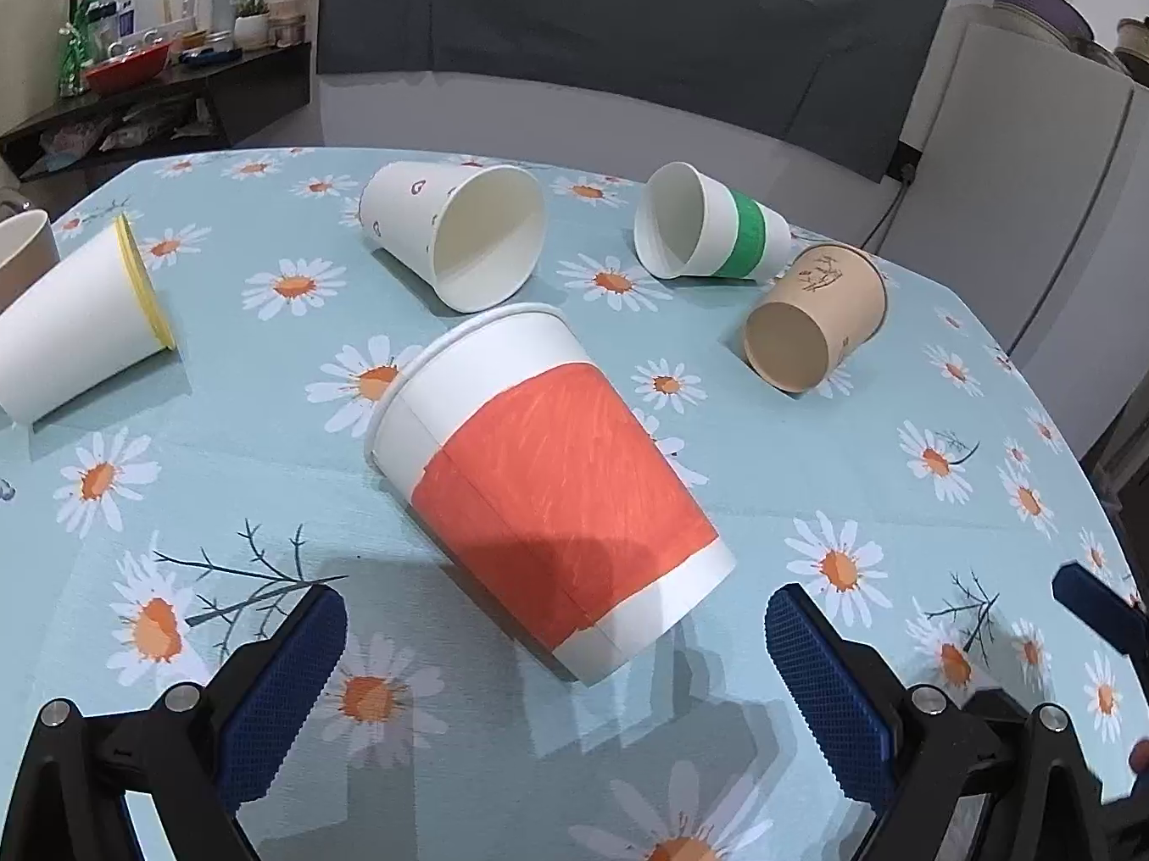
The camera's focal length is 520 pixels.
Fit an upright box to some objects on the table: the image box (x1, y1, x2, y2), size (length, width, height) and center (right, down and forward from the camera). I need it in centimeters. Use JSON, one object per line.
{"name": "white and red paper cup", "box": [366, 304, 734, 682], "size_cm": [8.6, 5.3, 7.1], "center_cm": [-1.0, 2.5, 13.6]}

